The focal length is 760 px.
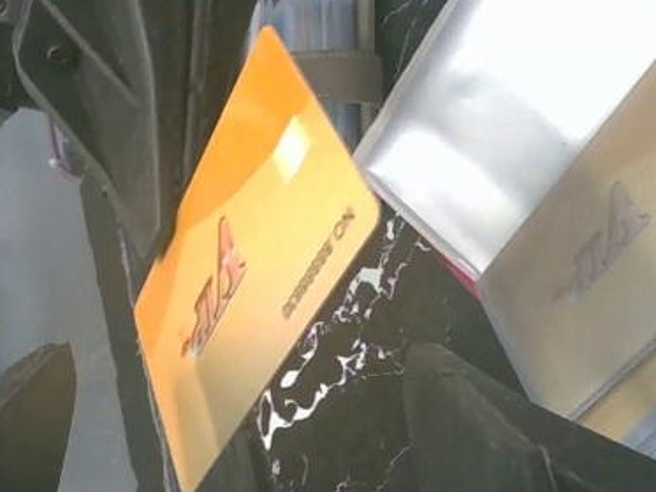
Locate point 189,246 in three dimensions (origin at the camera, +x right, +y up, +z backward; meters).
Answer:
(-0.030, 0.000, -0.164)

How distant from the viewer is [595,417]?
186 millimetres

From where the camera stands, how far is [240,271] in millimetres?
142

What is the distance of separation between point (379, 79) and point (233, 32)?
0.135 m

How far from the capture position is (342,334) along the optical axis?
322 millimetres

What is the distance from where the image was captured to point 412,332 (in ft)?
0.944

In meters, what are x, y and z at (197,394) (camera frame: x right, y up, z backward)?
(-0.027, -0.030, -0.151)

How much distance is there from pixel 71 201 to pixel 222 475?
340 mm

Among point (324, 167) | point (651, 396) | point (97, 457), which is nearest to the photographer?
point (324, 167)

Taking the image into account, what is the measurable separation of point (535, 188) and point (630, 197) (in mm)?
36

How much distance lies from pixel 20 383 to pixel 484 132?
0.507ft

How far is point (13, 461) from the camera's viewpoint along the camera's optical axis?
0.106 m

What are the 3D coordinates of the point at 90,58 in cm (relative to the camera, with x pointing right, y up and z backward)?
(-6.4, 5.1, -20.1)

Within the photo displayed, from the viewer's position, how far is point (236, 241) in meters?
0.144

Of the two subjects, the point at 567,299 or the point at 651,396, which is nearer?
the point at 651,396

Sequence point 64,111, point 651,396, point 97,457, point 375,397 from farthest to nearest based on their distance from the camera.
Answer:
point 97,457, point 375,397, point 64,111, point 651,396

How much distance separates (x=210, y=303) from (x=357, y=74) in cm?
17.5

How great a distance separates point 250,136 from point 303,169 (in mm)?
21

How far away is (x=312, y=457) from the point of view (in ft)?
1.086

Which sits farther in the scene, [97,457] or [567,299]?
[97,457]

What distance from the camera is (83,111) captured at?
200 mm

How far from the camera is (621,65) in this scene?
20.1 centimetres
